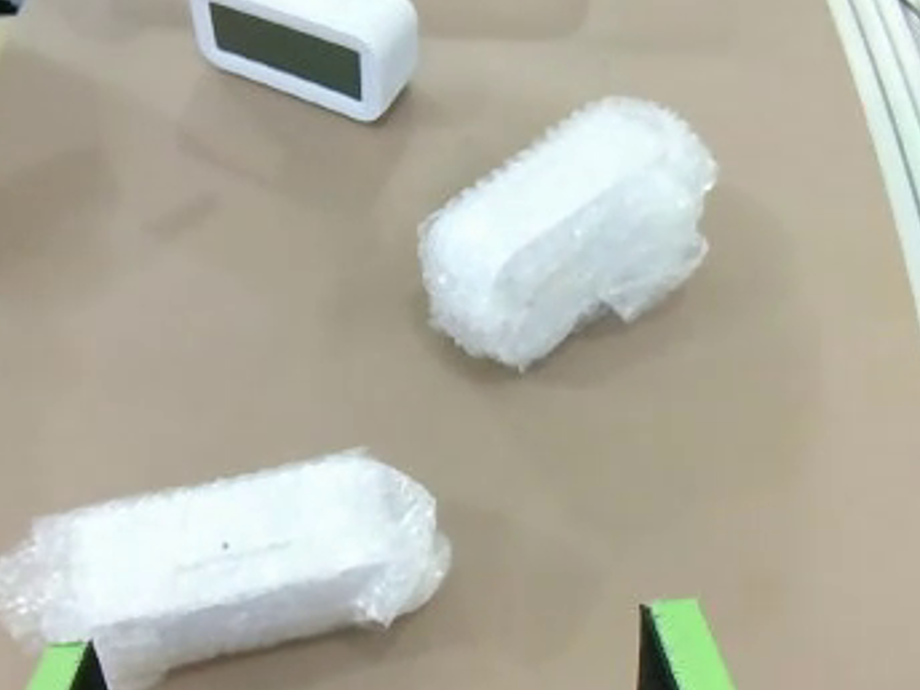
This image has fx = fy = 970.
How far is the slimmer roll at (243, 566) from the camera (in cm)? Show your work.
Actual span ~ 17.3 cm
Edge pixels: (5, 626), (433, 519)
Apparent span = sqrt((433 - 5)**2 + (626 - 519)**2) = 441 px
Depth = focal length * actual span / apparent span = 970 * 17.3 / 441 = 38.1 cm
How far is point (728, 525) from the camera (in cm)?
45.0
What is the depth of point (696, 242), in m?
0.464
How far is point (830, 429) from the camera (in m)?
0.470
